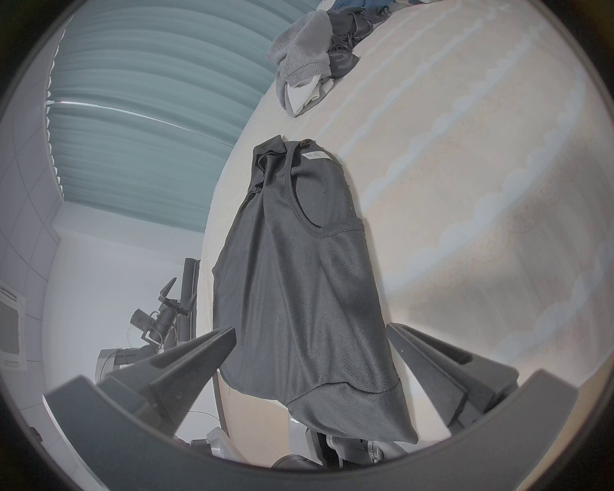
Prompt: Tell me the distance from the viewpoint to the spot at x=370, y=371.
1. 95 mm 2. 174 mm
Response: 1. 95 mm

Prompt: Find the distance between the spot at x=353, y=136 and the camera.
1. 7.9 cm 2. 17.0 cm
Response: 2. 17.0 cm

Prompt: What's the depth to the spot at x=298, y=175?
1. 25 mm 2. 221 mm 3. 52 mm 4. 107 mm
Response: 2. 221 mm

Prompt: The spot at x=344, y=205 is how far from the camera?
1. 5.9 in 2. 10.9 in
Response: 1. 5.9 in

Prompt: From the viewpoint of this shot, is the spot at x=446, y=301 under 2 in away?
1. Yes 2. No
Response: 2. No

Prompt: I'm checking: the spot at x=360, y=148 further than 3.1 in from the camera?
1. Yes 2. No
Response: 1. Yes

